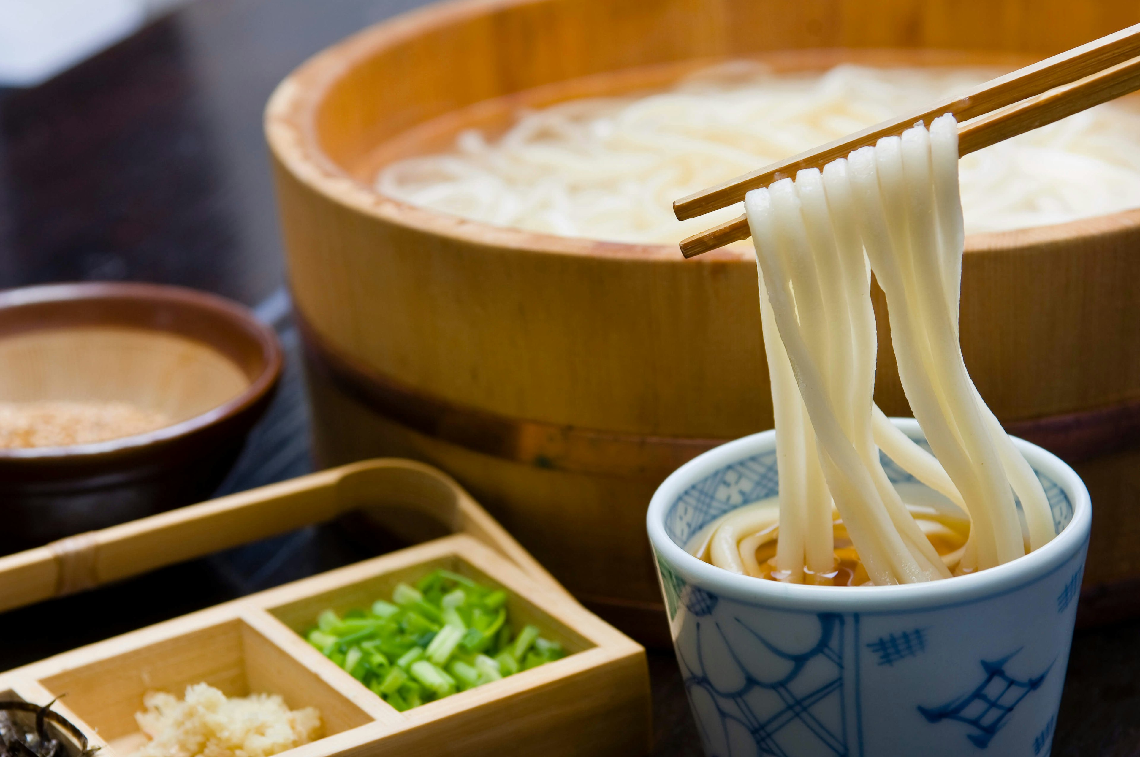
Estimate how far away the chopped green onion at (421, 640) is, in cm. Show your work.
Edges: (307, 635), (566, 655)
Physical size: about 6.3 cm
Size in the image = sqrt((566 - 307)^2 + (655 - 635)^2) = 260 px
Focal length: about 4060 px
Depth = focal length * physical size / size in the image = 4060 * 6.3 / 260 = 98.4 cm
